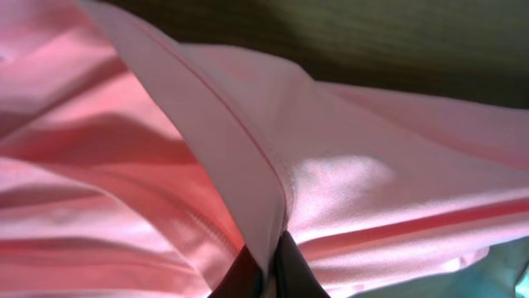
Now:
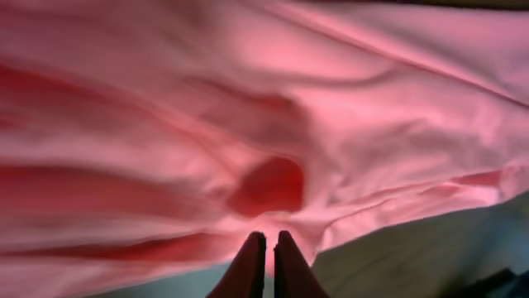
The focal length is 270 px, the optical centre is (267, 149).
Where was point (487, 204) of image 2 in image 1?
[449, 270]
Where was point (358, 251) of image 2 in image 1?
out of view
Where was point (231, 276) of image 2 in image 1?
on the gripper
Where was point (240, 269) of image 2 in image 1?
on the gripper
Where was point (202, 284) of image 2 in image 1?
out of view
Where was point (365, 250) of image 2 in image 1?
out of view
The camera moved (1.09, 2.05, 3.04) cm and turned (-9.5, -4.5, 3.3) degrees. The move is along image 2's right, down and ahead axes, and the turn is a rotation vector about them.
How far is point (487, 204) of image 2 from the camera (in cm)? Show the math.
In image 1: (449, 270)
Lens distortion: small
Without the rotation = (449, 270) rotated by (9.5, 4.5, -3.3) degrees = (476, 214)
Disparity in x = 476 - 487 = -11 px
Pixels from centre = 476 - 267 = 209 px
Depth = (focal length * move right - pixels from centre * move ahead) / disparity = (270 * 1.09 - 209 * 3.04) / (-11) = (294.3 - 635.36) / (-11) = -341.06 / (-11) = 31.0 cm
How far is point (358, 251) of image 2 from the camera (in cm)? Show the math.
In image 1: out of view, so can't triangulate
Depth ~ 27.8 cm
